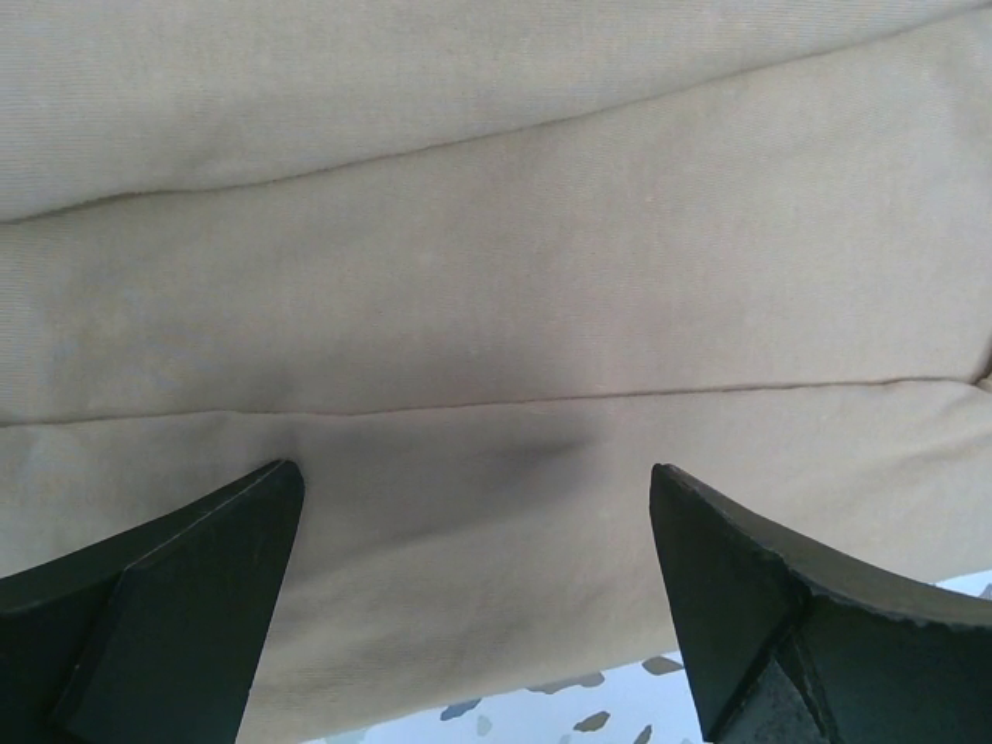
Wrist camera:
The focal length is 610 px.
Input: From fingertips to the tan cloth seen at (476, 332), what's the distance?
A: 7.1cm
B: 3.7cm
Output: B
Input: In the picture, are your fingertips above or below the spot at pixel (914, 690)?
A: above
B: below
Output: A
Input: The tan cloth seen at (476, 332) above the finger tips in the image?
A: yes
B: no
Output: A
